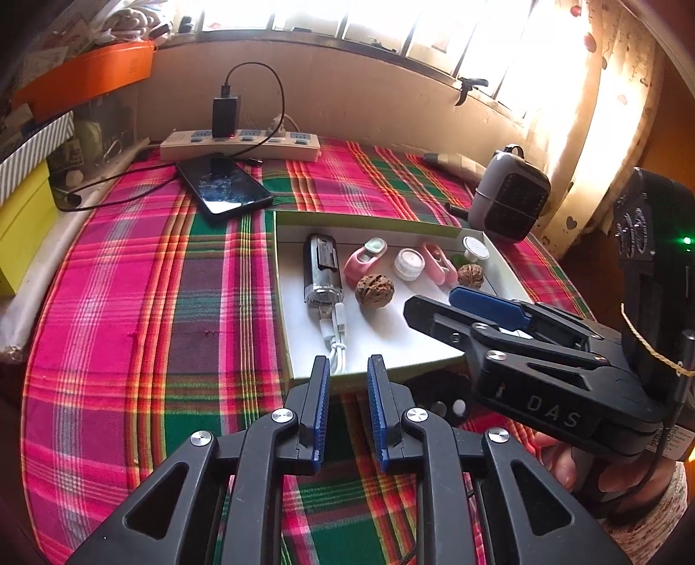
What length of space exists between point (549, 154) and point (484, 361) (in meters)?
0.628

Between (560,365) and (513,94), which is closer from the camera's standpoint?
(560,365)

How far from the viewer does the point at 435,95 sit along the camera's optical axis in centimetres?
45.4

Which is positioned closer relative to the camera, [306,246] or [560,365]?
[560,365]

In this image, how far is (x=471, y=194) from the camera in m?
0.468

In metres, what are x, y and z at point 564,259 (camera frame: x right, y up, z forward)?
(0.901, 0.149, 0.835)

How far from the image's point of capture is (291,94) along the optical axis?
407mm

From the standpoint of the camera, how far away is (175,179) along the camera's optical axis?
271 mm

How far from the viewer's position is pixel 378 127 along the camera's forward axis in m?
0.505

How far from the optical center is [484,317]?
6.40 inches

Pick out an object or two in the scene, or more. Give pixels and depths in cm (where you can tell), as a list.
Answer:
- black phone [223, 185]: 26.4 cm
- white power strip [239, 145]: 32.2 cm
- black charger [226, 115]: 29.9 cm
- white cable [336, 343]

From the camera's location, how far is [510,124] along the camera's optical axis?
0.524 meters

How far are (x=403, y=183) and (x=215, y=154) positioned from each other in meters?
0.297

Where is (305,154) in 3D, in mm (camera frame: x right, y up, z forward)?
(-63, 212, 360)

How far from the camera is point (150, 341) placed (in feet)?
0.482

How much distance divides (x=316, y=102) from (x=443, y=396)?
1.786 ft

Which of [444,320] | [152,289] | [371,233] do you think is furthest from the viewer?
[371,233]

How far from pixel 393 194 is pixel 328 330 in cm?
25.9
